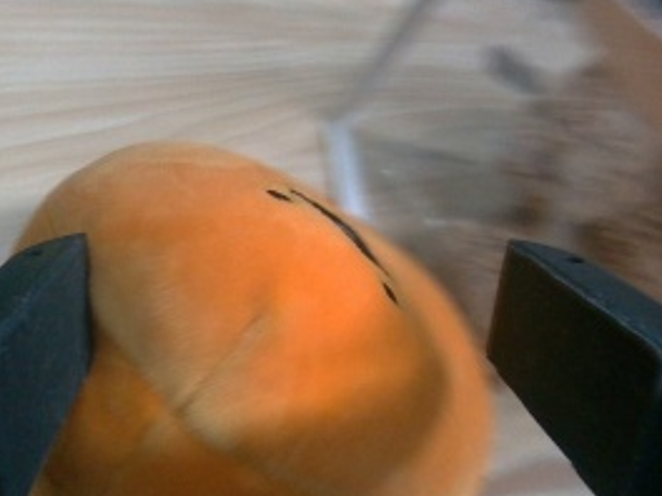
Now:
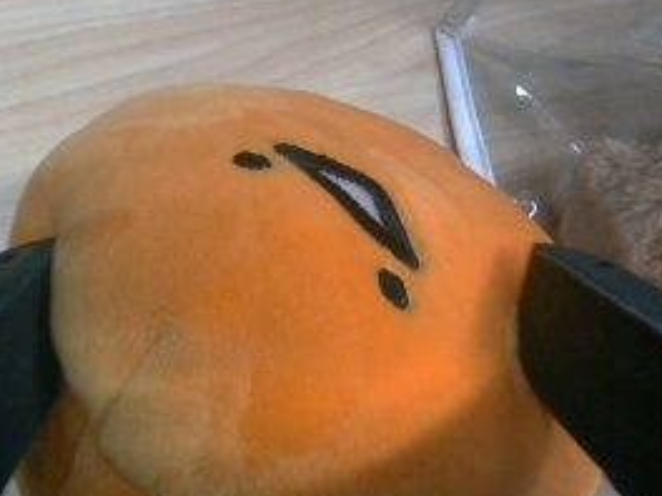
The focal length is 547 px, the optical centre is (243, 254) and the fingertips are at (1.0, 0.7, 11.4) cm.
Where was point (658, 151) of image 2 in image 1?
[489, 229]
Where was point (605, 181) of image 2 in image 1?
[453, 251]
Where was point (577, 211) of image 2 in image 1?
[437, 272]
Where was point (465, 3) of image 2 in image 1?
[348, 99]
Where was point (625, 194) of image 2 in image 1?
[466, 262]
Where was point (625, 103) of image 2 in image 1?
[467, 190]
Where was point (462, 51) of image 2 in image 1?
[347, 138]
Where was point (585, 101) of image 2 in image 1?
[440, 186]
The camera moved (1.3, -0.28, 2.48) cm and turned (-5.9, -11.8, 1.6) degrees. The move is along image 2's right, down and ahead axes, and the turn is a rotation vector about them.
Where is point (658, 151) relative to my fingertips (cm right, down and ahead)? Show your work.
Same point in image 1: (489, 229)
Lens distortion: small, but there's too little parallax to triangulate reliably
Depth: about 18.1 cm
Right of the camera: about 13.9 cm
Down from the camera: about -3.4 cm
From the fingertips = (right, down, depth) - fingertips = (13.9, -3.4, 18.1) - (1.0, 0.7, 11.4) = (12.9, -4.1, 6.7) cm
Between the fingers? no
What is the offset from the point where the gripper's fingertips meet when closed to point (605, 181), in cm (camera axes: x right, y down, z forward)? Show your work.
Same point in image 1: (453, 251)
Lens distortion: small
Corrected for the turn = (453, 251) rotated by (5.9, 11.8, -1.6) degrees = (597, 182)
Shift in x = 597 - 605 = -8 px, too small to triangulate
Depth: about 18.2 cm
Right of the camera: about 12.2 cm
Down from the camera: about -2.4 cm
From the fingertips = (right, down, depth) - fingertips = (12.2, -2.4, 18.2) - (1.0, 0.7, 11.4) = (11.2, -3.1, 6.8) cm
Between the fingers? no
